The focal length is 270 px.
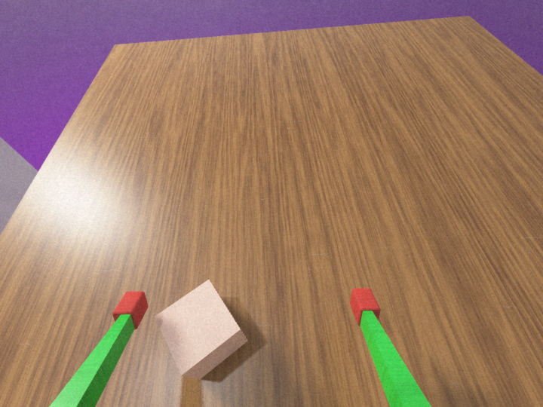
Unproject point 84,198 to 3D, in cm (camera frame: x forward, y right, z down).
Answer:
(24.4, -16.9, -0.4)

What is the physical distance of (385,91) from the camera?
1.039 feet

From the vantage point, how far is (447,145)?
0.853 ft

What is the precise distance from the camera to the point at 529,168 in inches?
9.40

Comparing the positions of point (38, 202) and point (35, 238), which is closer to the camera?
point (35, 238)

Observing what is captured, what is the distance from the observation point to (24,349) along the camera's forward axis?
0.567 feet

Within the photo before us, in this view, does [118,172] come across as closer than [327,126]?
Yes

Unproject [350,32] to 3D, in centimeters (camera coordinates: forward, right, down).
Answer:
(41.1, 12.0, -26.0)

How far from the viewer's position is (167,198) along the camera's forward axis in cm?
23.9

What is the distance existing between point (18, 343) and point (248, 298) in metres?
0.15

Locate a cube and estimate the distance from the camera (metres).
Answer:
(200,331), 0.142 metres

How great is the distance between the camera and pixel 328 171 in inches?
9.78

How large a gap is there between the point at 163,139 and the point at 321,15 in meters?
2.36

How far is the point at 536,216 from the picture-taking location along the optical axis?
0.690 ft

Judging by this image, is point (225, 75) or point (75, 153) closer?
point (75, 153)

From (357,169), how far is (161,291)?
191 mm

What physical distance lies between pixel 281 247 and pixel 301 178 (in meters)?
0.07

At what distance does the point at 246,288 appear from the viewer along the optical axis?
18.9 cm
